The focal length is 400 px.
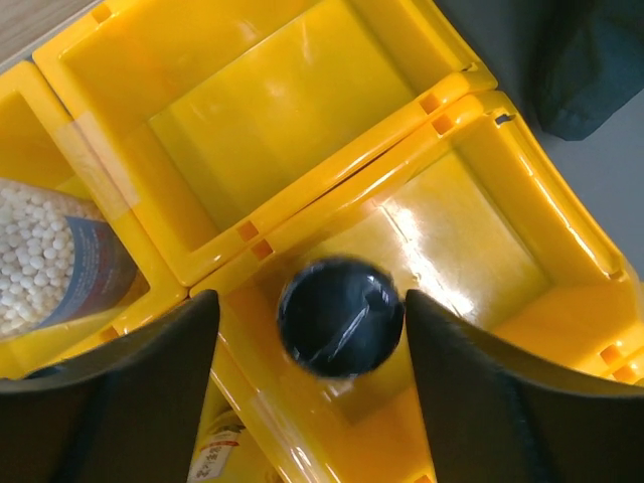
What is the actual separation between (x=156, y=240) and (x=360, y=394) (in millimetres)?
143

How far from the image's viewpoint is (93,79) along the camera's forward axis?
177 millimetres

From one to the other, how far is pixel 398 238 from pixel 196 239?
11.5cm

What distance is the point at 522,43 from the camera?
236mm

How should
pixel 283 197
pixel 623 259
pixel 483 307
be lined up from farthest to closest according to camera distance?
pixel 483 307
pixel 623 259
pixel 283 197

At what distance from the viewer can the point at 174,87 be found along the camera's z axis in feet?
0.739

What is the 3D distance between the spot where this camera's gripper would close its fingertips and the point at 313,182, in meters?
0.045

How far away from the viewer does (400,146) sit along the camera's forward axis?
6.18 inches

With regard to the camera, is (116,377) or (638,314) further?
(638,314)

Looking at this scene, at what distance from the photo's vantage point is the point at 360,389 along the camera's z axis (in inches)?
8.94

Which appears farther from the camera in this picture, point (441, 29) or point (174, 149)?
point (174, 149)

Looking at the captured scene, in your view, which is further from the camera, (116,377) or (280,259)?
(280,259)

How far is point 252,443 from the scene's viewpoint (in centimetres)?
18.3

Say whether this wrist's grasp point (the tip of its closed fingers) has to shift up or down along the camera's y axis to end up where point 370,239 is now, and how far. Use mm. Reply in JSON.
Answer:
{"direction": "up", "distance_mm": 23}

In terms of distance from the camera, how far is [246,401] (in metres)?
0.155

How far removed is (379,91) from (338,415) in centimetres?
18.9

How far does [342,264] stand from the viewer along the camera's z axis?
0.132 meters

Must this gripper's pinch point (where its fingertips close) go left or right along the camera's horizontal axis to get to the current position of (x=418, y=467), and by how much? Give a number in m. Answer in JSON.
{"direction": "right", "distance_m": 0.041}

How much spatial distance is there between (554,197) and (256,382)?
0.163 metres

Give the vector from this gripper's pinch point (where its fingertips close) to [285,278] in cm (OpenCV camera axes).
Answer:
(-1.7, -0.1, 8.0)

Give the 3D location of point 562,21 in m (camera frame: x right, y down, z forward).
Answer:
(0.118, -0.109, 0.191)

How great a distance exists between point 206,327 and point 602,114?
206 millimetres

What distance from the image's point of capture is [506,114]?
0.191 metres

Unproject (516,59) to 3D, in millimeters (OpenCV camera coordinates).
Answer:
(117, -112, 235)

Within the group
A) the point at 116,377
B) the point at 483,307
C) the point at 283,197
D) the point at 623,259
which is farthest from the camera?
the point at 483,307

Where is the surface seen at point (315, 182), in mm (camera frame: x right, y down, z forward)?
(-3, -25, 156)

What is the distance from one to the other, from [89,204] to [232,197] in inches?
3.22
